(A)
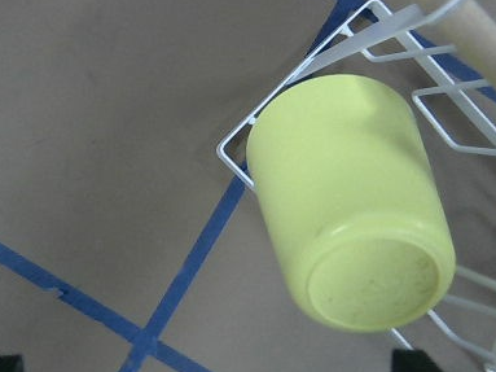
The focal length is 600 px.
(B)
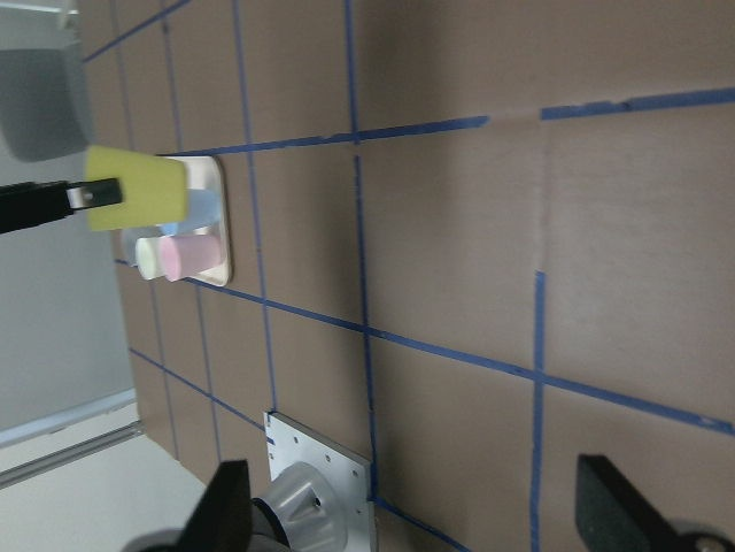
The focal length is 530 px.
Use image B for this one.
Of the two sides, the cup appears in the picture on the left.
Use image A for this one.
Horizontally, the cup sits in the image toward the right.
